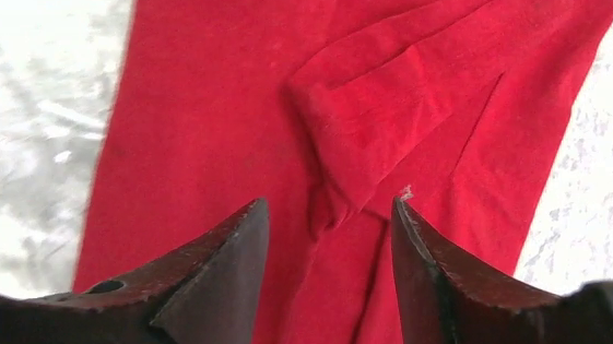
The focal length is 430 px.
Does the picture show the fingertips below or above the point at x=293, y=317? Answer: above
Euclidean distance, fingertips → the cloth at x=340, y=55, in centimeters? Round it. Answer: ~9 centimeters
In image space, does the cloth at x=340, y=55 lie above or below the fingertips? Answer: above
